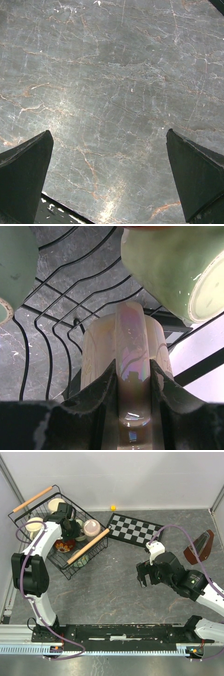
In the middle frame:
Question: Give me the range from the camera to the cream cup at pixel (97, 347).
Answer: Around 17 centimeters.

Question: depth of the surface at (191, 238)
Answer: About 13 centimeters.

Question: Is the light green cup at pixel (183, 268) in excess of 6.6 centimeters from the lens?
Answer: Yes

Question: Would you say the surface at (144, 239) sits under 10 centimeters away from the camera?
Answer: No

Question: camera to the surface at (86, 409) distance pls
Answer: The depth is 6 centimeters.

